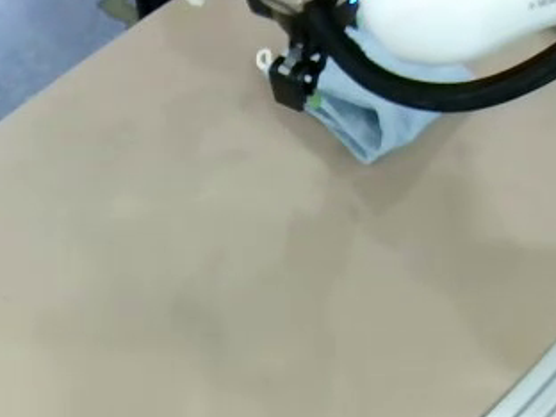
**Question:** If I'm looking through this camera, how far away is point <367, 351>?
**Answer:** About 61.4cm.

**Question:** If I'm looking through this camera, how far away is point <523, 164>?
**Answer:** About 69.6cm.

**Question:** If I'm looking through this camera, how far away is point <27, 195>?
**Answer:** About 68.7cm.

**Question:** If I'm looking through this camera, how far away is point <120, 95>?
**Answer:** About 73.8cm.

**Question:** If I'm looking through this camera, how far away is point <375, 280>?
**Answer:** About 64.3cm.

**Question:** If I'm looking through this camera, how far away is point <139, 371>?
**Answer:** About 60.6cm.

